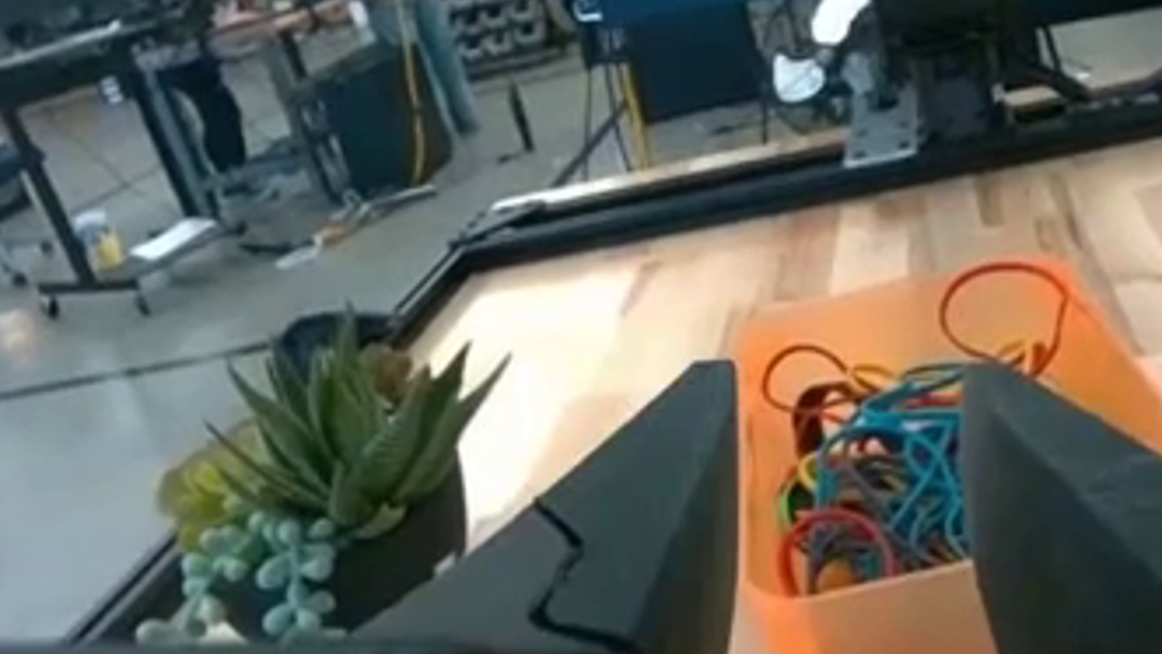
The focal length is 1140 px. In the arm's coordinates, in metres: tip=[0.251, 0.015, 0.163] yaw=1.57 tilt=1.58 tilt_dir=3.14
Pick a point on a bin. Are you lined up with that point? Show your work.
Bin: at (852, 634)
Going straight down, the gripper lands: below the picture
Gap right in the picture ≈ -0.016 m
Gap up in the picture ≈ 0.103 m
Picture right, in the arm's axes = (cos(yaw), sin(yaw)) = (cos(1.57), sin(1.57)) = (0.001, 1.000)
Picture up, in the arm's axes = (-sin(yaw), cos(yaw)) = (-1.000, 0.001)
Move = gap right * picture right + gap up * picture up = -0.016 * (0.001, 1.000) + 0.103 * (-1.000, 0.001) = (-0.103, -0.016) m
New position = tip + move = (0.251, 0.015) + (-0.103, -0.016) = (0.148, -0.001) m
Length of the move = sqrt((-0.103)^2 + (-0.016)^2) = 0.104 m
Lined up (within 0.02 m)? 0.104 >= 0.02, so no
